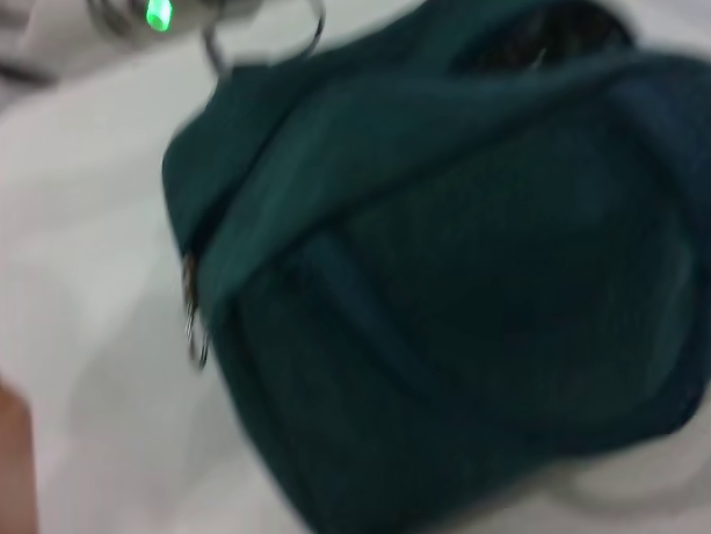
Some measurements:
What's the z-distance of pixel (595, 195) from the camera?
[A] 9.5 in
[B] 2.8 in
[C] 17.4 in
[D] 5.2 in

A

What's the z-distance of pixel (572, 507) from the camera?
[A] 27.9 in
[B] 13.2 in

B

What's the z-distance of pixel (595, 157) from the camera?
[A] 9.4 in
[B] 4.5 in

A

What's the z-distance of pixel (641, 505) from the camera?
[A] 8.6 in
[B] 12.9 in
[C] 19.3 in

B

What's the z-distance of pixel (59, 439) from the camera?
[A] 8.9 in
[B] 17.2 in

B

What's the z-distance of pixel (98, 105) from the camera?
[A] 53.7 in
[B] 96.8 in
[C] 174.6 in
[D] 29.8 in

D

